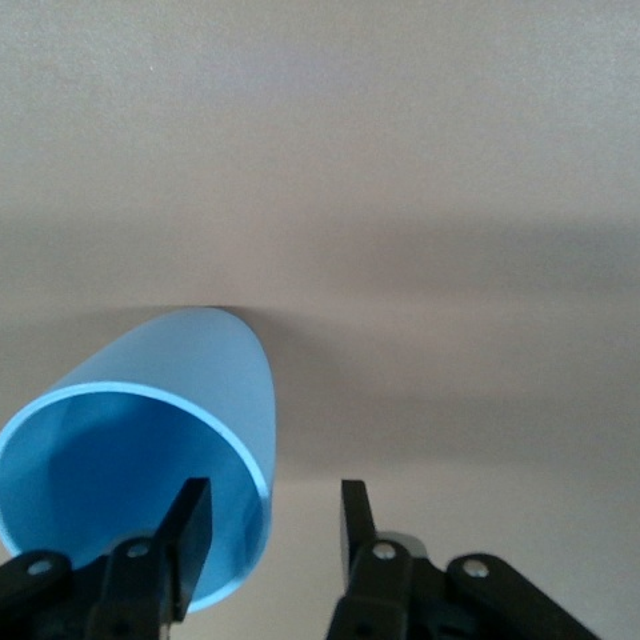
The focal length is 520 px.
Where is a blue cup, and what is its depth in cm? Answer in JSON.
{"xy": [56, 494], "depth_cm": 16.4}
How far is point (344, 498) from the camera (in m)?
0.143
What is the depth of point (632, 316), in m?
0.230
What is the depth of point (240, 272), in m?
0.225
